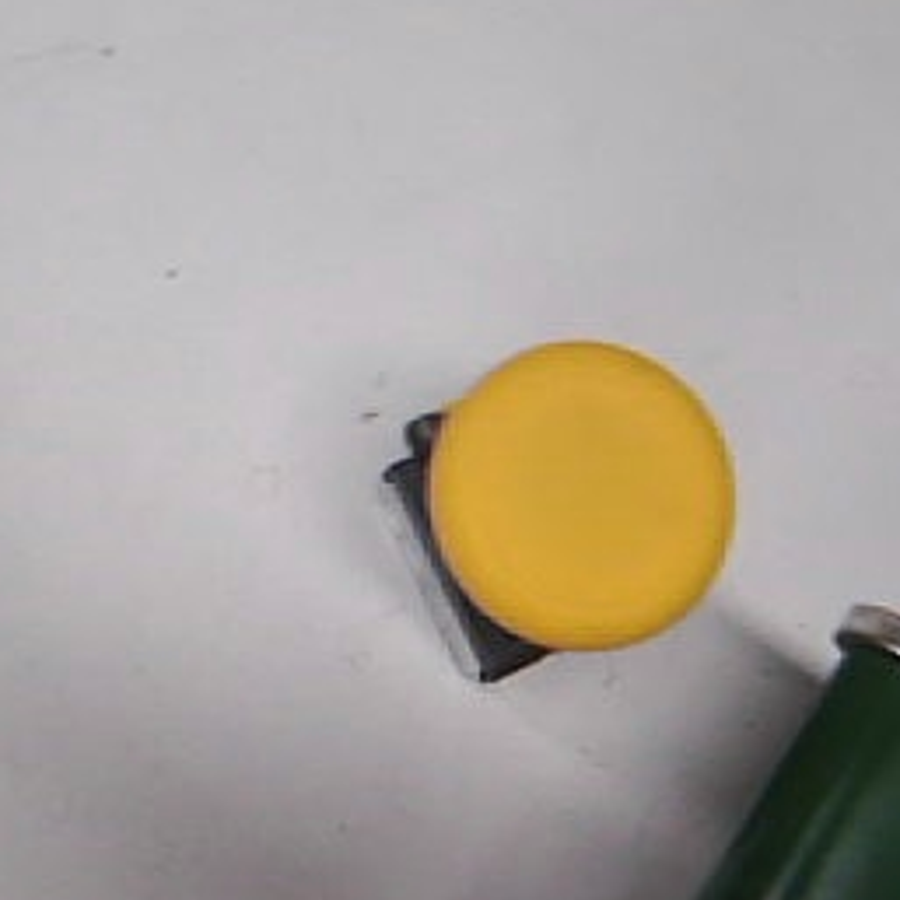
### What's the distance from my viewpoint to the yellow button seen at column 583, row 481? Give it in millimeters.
210

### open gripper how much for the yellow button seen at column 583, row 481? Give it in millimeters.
38

